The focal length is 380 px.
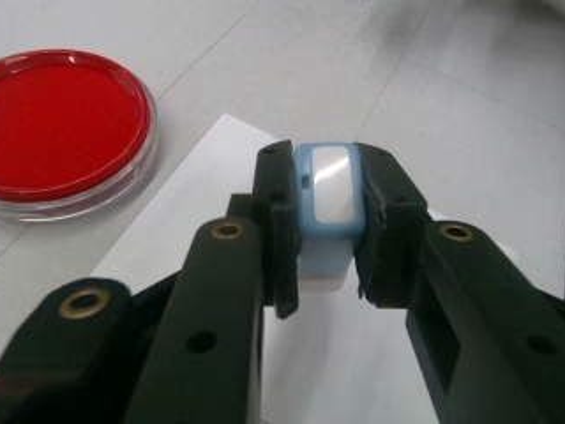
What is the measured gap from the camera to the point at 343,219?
94 millimetres

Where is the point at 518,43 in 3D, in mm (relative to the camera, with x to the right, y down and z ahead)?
(157, -112, 247)

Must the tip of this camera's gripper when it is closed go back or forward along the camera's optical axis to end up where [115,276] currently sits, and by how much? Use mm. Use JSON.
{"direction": "forward", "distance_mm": 32}

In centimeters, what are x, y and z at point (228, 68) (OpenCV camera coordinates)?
(-2.8, -7.5, 20.0)

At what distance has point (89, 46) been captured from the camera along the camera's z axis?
0.20 metres

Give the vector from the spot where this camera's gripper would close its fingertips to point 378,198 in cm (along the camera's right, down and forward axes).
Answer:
(1.3, 0.2, -2.2)

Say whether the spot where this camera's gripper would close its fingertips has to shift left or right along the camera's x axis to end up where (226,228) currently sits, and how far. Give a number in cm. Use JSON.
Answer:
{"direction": "left", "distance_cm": 2.0}

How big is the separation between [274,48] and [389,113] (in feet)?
0.24

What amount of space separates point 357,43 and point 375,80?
0.103ft

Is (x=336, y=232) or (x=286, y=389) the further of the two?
(x=286, y=389)

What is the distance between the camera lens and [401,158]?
18.4 cm

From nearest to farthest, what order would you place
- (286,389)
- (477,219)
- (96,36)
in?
(286,389) → (477,219) → (96,36)

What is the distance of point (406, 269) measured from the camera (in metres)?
0.09

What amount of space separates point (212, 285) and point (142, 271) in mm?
87

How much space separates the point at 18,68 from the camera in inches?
6.46

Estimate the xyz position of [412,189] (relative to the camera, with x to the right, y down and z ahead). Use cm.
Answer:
(3.0, -0.5, 8.8)

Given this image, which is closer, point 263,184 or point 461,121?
point 263,184

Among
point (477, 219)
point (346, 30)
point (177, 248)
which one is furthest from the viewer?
point (346, 30)

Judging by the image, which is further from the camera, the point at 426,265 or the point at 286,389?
the point at 286,389

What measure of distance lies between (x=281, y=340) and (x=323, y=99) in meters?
0.12

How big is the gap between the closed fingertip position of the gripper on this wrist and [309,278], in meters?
0.02

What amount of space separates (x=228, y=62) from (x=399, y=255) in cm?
15.6

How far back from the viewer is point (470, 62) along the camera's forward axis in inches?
9.07

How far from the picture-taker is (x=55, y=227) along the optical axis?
146 mm

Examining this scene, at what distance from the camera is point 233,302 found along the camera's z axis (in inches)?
2.37

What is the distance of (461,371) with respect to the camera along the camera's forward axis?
0.06m

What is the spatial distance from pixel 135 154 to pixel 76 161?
0.068 feet
